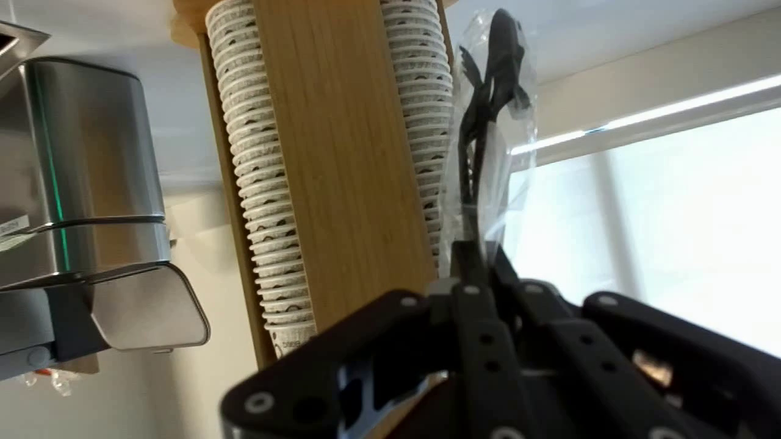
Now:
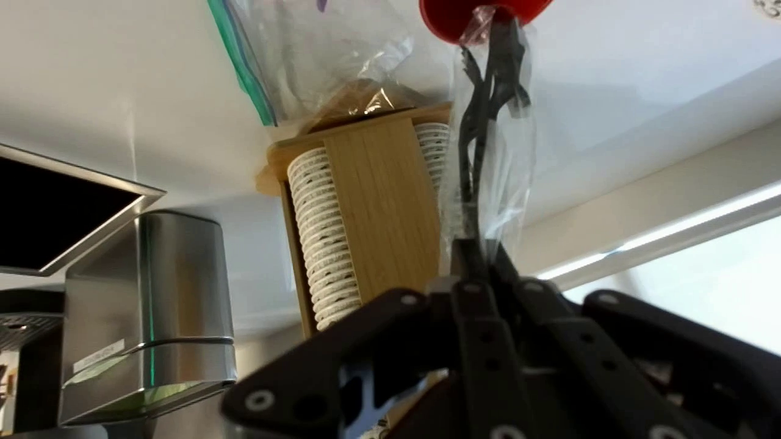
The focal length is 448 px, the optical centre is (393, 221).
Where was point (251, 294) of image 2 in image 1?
[199, 149]
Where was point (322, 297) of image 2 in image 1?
[250, 196]
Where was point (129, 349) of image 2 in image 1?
[36, 227]
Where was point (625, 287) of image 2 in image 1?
[599, 168]
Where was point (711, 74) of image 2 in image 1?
out of view
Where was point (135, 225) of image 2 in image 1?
[21, 75]
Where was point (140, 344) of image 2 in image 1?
[48, 223]
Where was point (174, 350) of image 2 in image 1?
[90, 233]
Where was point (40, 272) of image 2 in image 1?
out of view
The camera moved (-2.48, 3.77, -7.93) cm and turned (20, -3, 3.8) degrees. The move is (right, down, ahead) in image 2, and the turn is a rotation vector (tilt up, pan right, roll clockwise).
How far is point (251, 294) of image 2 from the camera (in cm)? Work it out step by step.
Same point in image 1: (199, 149)
Lens distortion: small
Corrected for the turn = (199, 149) rotated by (-20, 3, -3.8) degrees = (226, 319)
Parallax in x = 226 − 251 = -25 px
Pixels from centre = 226 − 393 = -167 px
Depth = (focal length × move right − pixels from centre × move ahead) / parallax = (448 × (-2.48) − (-167) × (-7.93)) / (-25) = (-1111.04 − 1324.31) / (-25) = -2435.35 / (-25) = 97.4 cm
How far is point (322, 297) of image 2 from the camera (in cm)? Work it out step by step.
Same point in image 1: (250, 196)
Lens distortion: small
Corrected for the turn = (250, 196) rotated by (-20, 3, -3.8) degrees = (274, 365)
Parallax in y = 365 − 297 = 68 px
Pixels from centre = 365 − 221 = 144 px
Depth = (focal length × move down − pixels from centre × move ahead) / parallax = (448 × 3.77 − 144 × (-7.93)) / 68 = (1688.96 − (-1141.92)) / 68 = 2830.88 / 68 = 41.6 cm
